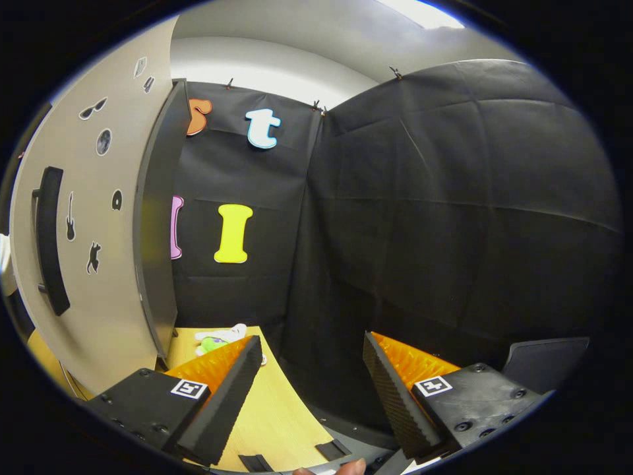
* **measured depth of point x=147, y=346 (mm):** 330
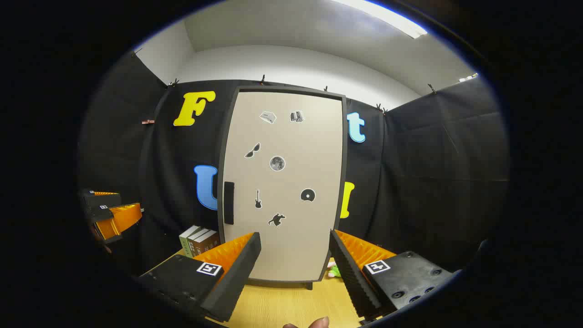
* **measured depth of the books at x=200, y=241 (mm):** 444
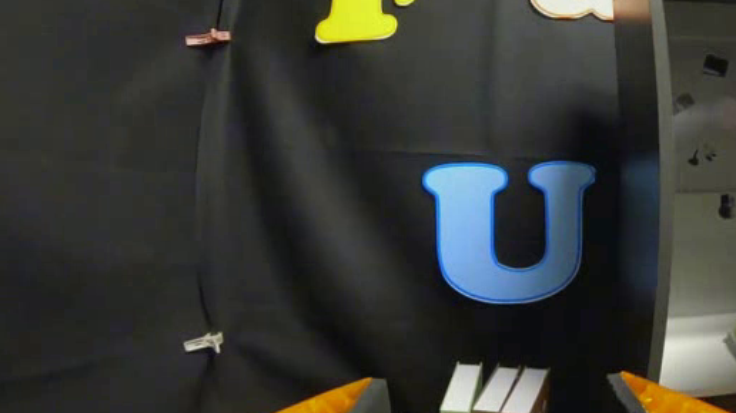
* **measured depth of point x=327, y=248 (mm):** 911
